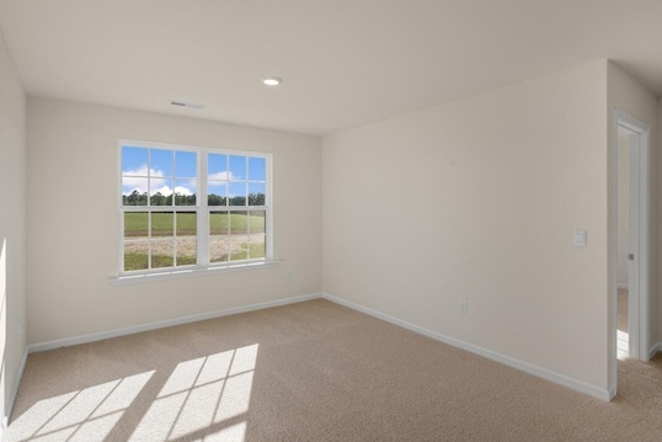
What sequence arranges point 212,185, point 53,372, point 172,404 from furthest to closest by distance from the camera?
point 212,185 > point 53,372 > point 172,404

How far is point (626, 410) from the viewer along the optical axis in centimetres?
254

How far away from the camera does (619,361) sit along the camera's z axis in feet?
11.0

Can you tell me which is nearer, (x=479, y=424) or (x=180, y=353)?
(x=479, y=424)

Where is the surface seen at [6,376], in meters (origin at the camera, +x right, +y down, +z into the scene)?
(-2.13, 1.02, 2.66)

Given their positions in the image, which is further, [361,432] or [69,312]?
[69,312]

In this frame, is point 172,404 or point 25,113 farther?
point 25,113

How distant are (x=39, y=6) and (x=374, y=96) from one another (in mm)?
2531

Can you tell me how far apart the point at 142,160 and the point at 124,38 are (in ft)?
7.22

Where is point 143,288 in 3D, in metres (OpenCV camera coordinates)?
(-2.08, 0.75, 4.40)

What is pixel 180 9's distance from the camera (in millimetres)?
2077

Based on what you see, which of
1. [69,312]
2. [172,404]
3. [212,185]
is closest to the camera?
[172,404]

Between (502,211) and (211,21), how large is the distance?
8.95 feet

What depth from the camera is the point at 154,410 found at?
2.72 m

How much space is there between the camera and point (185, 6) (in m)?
2.05

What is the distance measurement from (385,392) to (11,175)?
123 inches

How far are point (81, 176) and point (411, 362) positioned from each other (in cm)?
372

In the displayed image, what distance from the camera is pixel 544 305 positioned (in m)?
3.06

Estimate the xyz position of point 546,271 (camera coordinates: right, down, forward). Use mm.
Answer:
(1768, 410, 3033)

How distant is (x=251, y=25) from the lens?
88.4 inches

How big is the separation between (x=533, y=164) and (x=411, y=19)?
1.72m

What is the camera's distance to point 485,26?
217 centimetres

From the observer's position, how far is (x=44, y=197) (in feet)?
12.5
